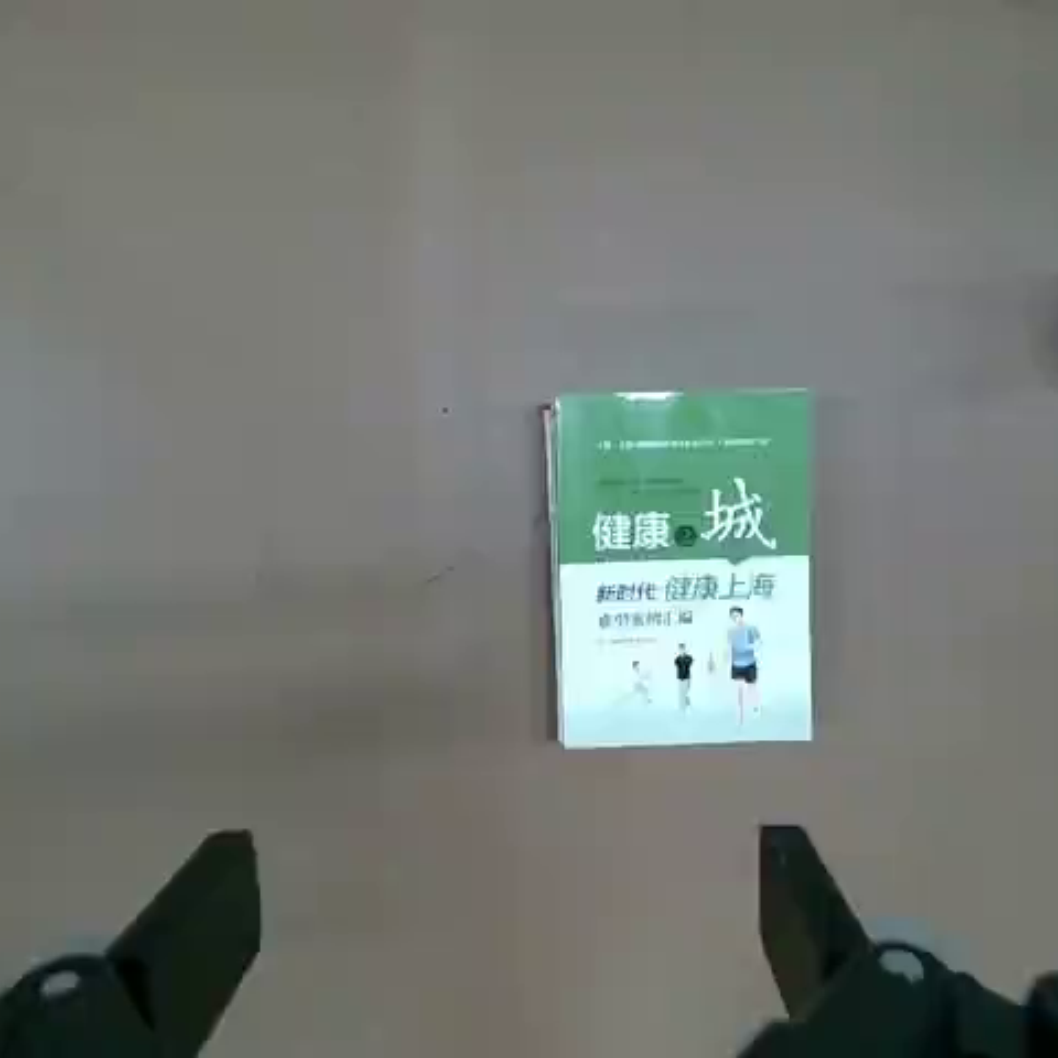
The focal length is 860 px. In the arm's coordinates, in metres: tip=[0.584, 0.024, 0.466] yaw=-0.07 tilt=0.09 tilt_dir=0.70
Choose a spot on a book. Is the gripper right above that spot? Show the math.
Book: pixel (679, 490)
Spot straight below the gripper: (510, 576)
Offset right in the picture ≈ 0.113 m
Offset up in the picture ≈ 0.061 m
Picture right, in the arm's axes = (cos(yaw), sin(yaw)) = (cos(-0.07), sin(-0.07)) = (0.998, -0.070)
Picture up, in the arm's axes = (-sin(yaw), cos(yaw)) = (0.070, 0.998)
Move = offset right · picture right + offset up · picture up = 0.113 · (0.998, -0.070) + 0.061 · (0.070, 0.998) = (0.117, 0.053) m
Goal = tip + move = (0.584, 0.024) + (0.117, 0.053) = (0.701, 0.077) m
Length of the move = √(0.117² + 0.053²) = 0.128 m
Lined up (within 0.02 m)? 0.128 ≥ 0.02, so no
